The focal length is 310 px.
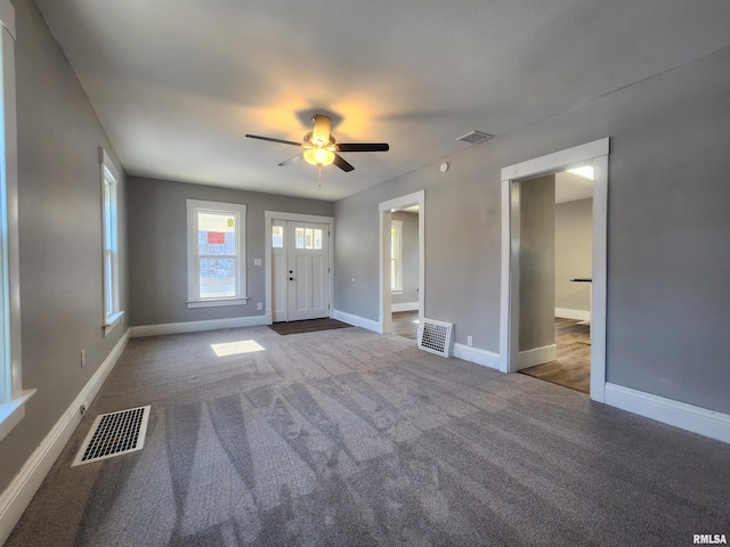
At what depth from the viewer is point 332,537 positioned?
131 centimetres

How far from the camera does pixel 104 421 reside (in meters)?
2.33

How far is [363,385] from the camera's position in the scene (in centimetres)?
300

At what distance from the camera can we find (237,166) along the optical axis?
4.52 m

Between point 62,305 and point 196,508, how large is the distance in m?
1.63

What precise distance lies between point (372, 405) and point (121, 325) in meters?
3.80

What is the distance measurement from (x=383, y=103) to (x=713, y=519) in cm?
325

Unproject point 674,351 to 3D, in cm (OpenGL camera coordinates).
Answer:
(226, -57, -228)

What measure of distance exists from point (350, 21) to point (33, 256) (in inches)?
87.5

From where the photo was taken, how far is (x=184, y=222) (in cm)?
542

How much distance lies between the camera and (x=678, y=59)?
2.15 metres

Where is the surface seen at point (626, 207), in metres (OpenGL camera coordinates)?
(2.10, 0.53, -2.51)

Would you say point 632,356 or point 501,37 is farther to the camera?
point 632,356

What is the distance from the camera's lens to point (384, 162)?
428 cm

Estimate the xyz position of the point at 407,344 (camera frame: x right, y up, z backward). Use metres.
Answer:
(0.63, -1.05, -4.59)

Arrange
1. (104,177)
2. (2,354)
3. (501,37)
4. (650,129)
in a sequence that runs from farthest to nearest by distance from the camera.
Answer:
(104,177), (650,129), (501,37), (2,354)

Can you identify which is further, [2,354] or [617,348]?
[617,348]

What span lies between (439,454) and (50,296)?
2.56 metres

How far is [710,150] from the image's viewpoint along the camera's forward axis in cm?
212

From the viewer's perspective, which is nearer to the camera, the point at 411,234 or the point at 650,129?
the point at 650,129

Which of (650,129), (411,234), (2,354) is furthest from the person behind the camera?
(411,234)

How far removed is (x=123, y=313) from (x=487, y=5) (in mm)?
5173

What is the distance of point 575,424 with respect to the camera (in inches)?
89.7
